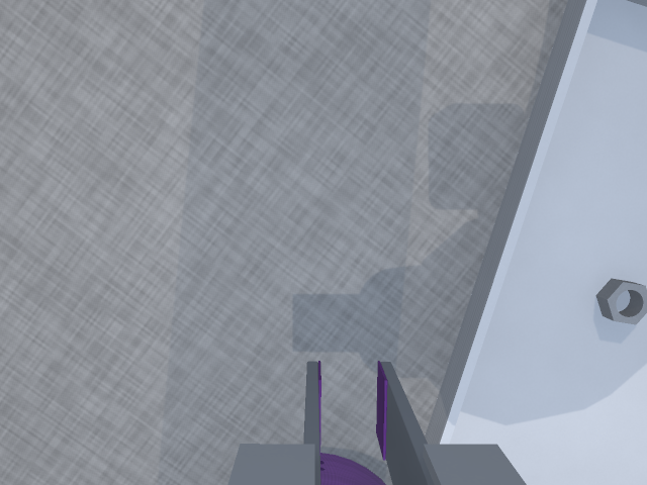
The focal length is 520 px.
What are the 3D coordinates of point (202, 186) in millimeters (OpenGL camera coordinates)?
(-48, 22, -208)

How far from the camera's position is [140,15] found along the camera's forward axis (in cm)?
20.0

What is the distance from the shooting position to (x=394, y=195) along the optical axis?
21.0 cm

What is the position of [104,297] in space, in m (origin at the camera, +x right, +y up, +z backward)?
(-0.089, -0.022, -0.211)

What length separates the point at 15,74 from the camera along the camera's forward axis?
20.1 centimetres

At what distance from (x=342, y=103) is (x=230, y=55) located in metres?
0.047

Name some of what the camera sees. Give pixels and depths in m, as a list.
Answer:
- nut [633, 307]: 0.212 m

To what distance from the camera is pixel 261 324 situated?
8.45 inches

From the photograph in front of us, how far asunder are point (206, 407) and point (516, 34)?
196 millimetres

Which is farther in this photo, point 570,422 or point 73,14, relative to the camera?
point 570,422

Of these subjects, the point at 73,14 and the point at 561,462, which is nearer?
the point at 73,14

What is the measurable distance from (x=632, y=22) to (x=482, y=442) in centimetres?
17.8

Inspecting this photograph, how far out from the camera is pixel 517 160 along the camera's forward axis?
209mm

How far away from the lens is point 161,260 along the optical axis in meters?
0.210

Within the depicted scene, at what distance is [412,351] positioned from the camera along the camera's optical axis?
218mm

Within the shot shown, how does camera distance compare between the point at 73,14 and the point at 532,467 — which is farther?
the point at 532,467

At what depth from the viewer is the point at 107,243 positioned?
0.209 m

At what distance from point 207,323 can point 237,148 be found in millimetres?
72
